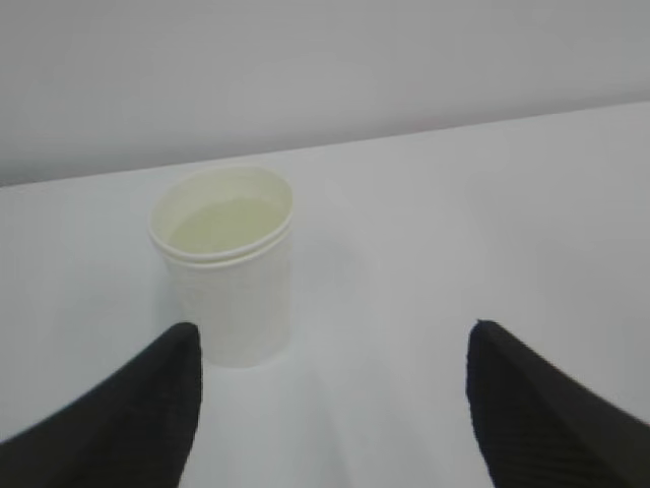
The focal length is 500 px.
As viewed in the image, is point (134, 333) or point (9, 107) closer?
point (134, 333)

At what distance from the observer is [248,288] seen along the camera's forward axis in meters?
0.222

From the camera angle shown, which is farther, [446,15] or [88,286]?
[446,15]

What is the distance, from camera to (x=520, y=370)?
9.2cm

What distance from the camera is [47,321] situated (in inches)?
11.57

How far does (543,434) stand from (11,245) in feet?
1.225

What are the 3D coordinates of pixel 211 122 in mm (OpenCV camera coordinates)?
(-102, -95, 451)

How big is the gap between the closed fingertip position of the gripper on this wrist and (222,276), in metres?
0.105

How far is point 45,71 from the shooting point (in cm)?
39.1

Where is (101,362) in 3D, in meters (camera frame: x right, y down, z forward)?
(-0.120, 0.072, 0.269)

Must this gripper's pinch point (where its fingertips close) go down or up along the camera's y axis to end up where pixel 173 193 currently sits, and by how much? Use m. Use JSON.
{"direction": "up", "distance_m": 0.048}

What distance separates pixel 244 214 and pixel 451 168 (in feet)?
0.759

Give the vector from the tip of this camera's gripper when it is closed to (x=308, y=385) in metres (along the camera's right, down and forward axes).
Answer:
(-0.011, 0.048, 0.133)

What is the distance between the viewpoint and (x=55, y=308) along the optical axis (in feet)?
0.994

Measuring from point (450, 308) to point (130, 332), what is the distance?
18.5 cm

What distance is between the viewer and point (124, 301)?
0.306 meters

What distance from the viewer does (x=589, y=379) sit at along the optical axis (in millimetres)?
252

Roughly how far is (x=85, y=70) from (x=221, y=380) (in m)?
0.280

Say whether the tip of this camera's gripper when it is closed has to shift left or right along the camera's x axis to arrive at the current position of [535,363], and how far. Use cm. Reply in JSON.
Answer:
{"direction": "right", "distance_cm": 3.8}

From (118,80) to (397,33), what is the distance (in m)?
0.236

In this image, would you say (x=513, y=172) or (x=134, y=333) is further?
(x=513, y=172)

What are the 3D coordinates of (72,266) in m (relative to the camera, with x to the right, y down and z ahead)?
(-0.167, 0.026, 0.333)

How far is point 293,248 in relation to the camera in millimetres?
344

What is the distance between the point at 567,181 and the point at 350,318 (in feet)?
0.757

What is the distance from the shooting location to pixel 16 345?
280 millimetres
